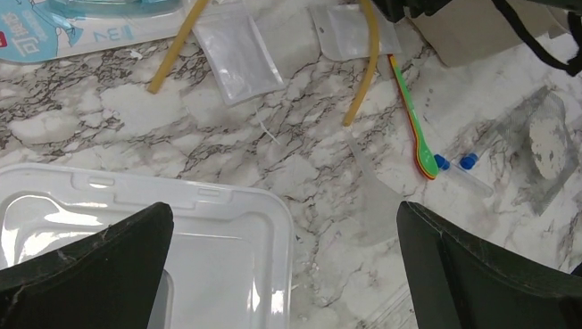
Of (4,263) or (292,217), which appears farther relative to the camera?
(292,217)

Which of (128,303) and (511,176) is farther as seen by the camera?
(511,176)

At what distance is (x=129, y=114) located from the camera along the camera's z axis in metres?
0.294

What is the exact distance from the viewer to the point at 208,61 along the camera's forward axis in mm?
323

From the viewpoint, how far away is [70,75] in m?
0.284

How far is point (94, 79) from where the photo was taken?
0.948 feet

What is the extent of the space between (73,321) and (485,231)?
41.6cm

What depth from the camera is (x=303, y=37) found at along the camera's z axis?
0.366 metres

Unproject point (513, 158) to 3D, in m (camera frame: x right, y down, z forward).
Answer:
(0.266, -0.007, 0.448)

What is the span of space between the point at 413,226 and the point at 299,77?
0.251m

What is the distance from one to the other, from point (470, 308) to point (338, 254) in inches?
10.08

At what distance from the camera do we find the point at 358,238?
1.144ft

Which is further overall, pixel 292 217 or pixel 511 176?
pixel 511 176

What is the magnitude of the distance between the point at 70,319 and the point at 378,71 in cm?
36.2

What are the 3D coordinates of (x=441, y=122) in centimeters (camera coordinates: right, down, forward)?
(16.4, -4.6, 41.4)

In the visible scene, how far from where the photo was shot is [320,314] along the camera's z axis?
1.057 feet

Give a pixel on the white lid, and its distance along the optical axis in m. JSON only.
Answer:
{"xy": [218, 265], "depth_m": 0.285}

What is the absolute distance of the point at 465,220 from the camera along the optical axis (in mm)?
402
